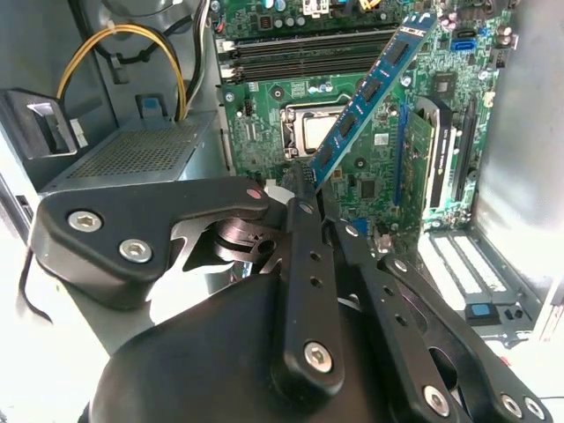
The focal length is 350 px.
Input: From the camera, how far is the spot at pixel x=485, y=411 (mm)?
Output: About 79 millimeters.
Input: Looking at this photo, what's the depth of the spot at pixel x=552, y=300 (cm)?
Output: About 23.4 centimeters.
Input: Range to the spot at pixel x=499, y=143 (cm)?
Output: About 31.6 centimeters.
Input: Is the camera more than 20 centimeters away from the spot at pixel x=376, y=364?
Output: No.
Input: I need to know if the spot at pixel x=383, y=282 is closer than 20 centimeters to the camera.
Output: Yes.
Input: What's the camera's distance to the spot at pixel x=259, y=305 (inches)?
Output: About 3.2 inches.
